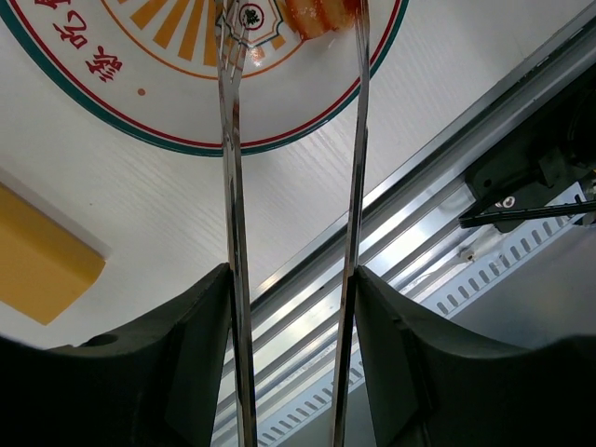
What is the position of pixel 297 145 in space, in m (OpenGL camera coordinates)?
(-0.001, 0.052, -0.233)

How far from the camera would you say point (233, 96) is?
0.678 ft

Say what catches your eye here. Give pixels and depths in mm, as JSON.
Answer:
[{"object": "plate", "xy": [187, 130], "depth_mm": 203}]

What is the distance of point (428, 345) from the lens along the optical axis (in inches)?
2.76

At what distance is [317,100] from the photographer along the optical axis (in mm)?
211

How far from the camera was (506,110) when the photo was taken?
0.25 m

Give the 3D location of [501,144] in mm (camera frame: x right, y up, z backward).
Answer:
(144, 59, -257)

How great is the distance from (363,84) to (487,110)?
0.357 feet

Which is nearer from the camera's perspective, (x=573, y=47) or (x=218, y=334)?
(x=218, y=334)

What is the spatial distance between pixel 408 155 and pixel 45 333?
0.29 m

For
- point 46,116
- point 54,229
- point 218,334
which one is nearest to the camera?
point 218,334

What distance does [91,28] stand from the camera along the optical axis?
0.584 feet

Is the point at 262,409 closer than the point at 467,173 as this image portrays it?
No

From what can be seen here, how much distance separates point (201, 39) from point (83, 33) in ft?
0.19

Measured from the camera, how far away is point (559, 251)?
321 millimetres

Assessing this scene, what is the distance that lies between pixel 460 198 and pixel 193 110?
20.1 centimetres

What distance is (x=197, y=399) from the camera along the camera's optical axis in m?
0.09

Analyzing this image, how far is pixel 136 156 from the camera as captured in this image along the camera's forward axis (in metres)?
0.22
